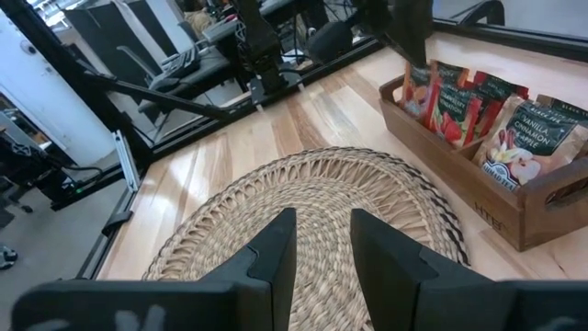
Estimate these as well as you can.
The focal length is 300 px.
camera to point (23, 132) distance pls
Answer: 331.6 cm.
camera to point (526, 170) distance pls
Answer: 21.5 cm.
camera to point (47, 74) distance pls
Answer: 327.4 cm.
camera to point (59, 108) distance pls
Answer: 342.6 cm.
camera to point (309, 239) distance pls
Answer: 31.5 cm.
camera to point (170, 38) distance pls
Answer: 360.7 cm.
